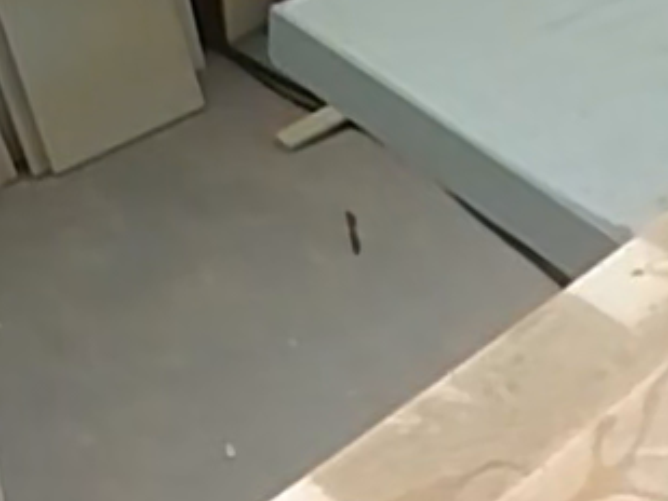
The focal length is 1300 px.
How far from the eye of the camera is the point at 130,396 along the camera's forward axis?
1.951m

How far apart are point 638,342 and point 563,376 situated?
0.226 feet

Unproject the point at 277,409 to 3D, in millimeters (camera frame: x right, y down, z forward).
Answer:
(-86, 243, 1978)

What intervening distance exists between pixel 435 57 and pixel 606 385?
2.172 feet

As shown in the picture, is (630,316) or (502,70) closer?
(630,316)

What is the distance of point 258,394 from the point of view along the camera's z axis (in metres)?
2.003

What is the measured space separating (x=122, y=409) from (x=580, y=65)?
2.942 feet

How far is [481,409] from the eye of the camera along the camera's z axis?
0.797m

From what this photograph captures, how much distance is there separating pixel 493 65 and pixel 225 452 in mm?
768

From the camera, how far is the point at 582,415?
79.4 cm

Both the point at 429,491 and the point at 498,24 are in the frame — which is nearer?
the point at 429,491

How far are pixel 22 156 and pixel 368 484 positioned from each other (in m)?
1.579

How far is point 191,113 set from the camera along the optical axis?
8.244ft

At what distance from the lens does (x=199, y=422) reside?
1.936 metres

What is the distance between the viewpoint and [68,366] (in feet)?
6.485

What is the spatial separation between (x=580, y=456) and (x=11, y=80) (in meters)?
1.419

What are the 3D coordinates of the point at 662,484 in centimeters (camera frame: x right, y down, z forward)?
(18.5, 13.2, 72.4)

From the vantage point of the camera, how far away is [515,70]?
1.425 metres

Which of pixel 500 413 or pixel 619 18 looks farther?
pixel 619 18

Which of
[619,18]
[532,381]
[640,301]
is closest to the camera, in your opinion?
[532,381]

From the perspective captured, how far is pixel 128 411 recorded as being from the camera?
1933mm

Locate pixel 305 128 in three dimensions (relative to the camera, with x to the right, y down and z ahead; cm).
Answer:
(-5.4, -23.5, 251.2)

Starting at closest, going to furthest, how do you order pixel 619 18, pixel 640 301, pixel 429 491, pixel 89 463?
pixel 429 491
pixel 640 301
pixel 619 18
pixel 89 463
